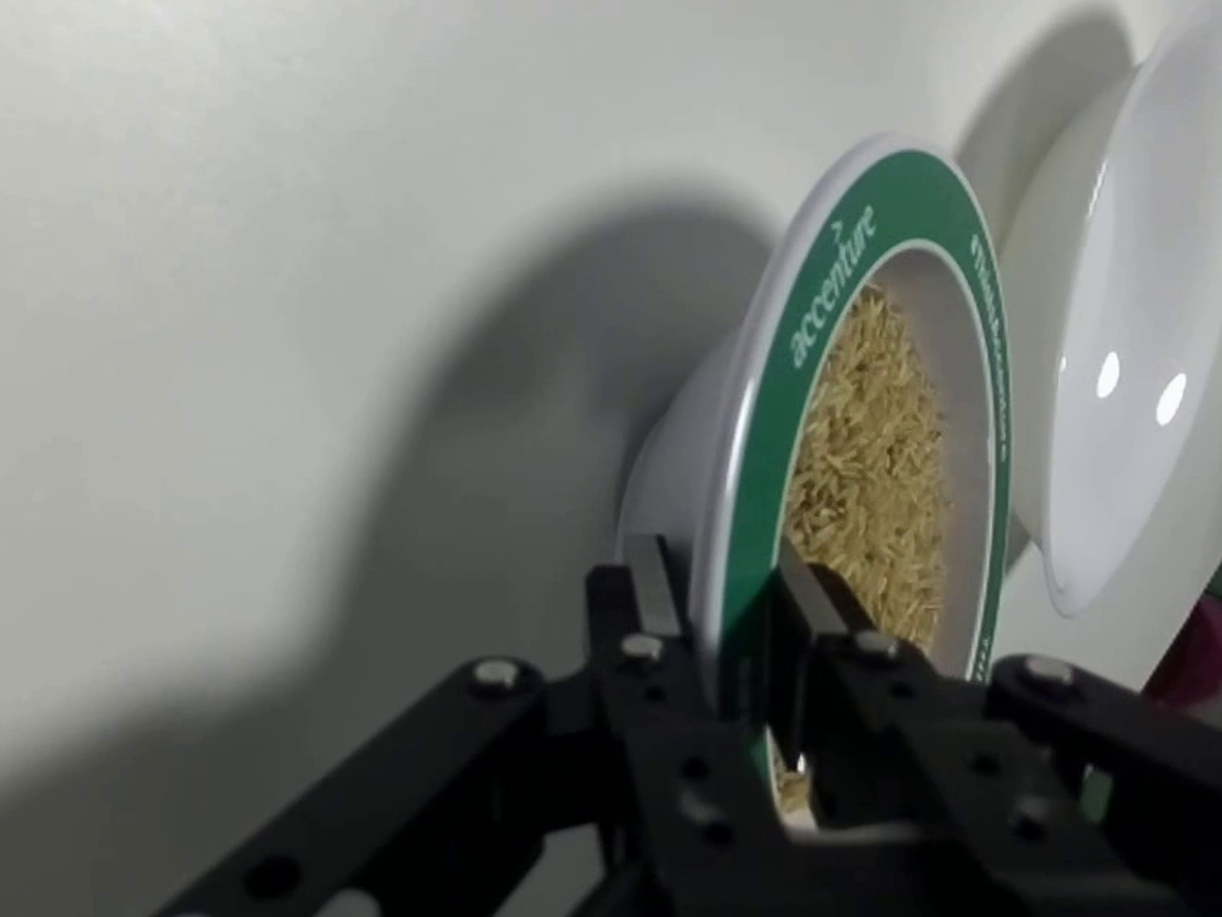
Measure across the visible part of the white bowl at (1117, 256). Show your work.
Real size ~ 17.9 cm
Edge pixels: (1054, 604), (1156, 46)
Size in the image = sqrt((1156 - 1054)**2 + (604 - 46)**2) = 567 px
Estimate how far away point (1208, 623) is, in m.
1.62
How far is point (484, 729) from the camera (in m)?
0.11
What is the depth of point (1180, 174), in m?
0.40
